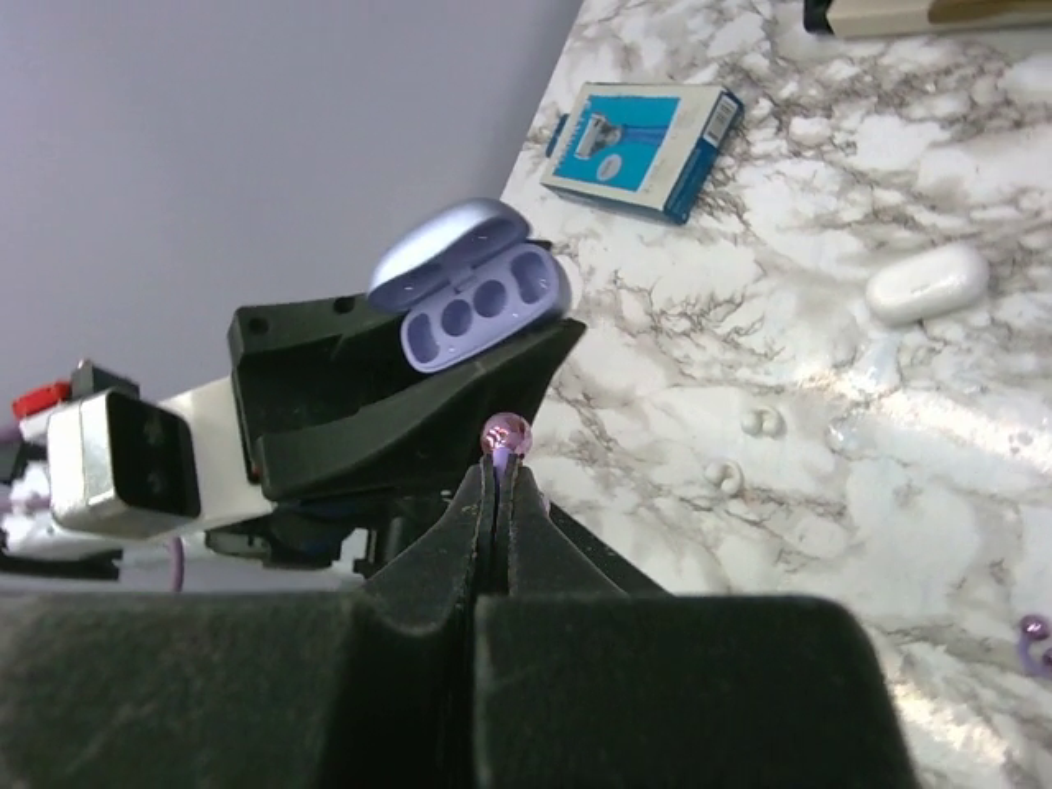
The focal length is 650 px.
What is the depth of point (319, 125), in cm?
68.4
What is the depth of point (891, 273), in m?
0.398
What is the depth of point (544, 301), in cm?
21.4
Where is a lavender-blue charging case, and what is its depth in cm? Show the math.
Pixel: (466, 275)
Endpoints: (432, 217), (495, 343)
Apparent size = sqrt((495 - 432)^2 + (343 - 217)^2) = 141 px
Actual size: about 4.6 cm
Depth = focal length * actual size / apparent size = 650 * 4.6 / 141 = 21.2 cm
